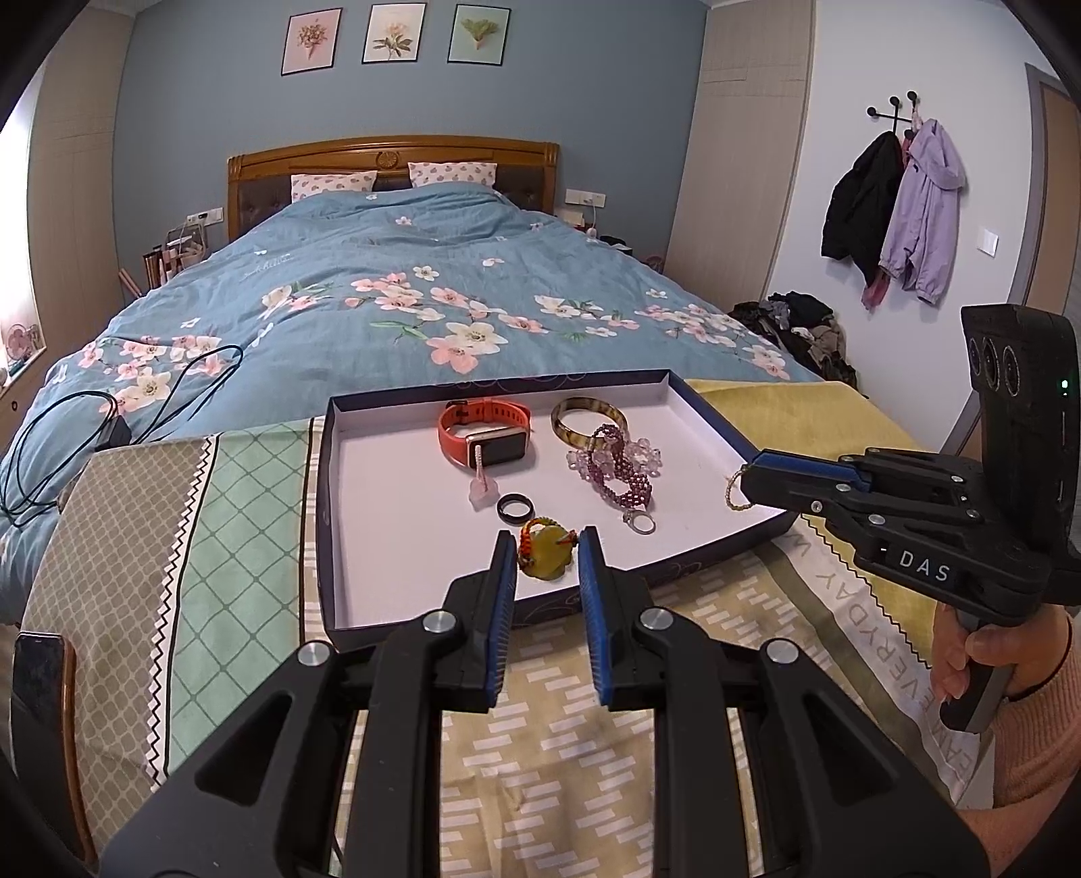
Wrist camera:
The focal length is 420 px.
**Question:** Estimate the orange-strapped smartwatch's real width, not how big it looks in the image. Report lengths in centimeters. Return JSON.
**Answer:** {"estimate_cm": 6.2}

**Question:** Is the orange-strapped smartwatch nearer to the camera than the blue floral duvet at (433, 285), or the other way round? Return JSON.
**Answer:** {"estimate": "orange-strapped smartwatch"}

